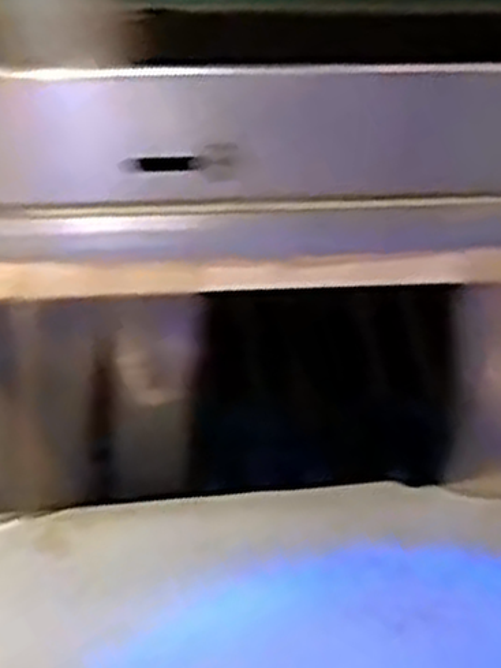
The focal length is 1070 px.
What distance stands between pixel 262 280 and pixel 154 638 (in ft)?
0.722

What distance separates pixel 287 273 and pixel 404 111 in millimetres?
359

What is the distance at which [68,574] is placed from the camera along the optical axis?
698 mm

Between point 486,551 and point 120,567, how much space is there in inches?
9.57

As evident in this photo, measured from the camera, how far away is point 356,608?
25.69 inches

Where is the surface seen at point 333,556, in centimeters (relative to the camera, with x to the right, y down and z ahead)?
(5.3, 14.2, 67.2)

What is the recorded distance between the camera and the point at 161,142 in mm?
923

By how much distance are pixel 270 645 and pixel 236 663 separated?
0.024 m

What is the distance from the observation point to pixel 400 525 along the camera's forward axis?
2.284ft

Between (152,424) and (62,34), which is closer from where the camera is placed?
(62,34)

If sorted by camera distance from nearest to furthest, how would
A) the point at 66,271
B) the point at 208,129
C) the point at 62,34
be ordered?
the point at 62,34 < the point at 66,271 < the point at 208,129

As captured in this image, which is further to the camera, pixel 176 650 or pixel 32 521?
pixel 32 521

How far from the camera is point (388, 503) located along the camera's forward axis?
0.714m

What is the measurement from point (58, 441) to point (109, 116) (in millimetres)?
328

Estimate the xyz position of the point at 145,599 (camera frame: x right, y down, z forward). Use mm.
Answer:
(-67, 169, 674)

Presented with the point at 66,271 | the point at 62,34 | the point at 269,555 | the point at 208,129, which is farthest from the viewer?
the point at 208,129

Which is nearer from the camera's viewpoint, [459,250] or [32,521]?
[459,250]

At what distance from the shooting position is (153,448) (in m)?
0.726

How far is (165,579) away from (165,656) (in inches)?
2.88

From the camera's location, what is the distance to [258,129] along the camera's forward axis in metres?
0.932

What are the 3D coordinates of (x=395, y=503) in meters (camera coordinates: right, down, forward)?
(0.098, 0.115, 0.714)

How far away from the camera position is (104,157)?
2.993ft

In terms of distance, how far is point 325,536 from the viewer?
0.687m
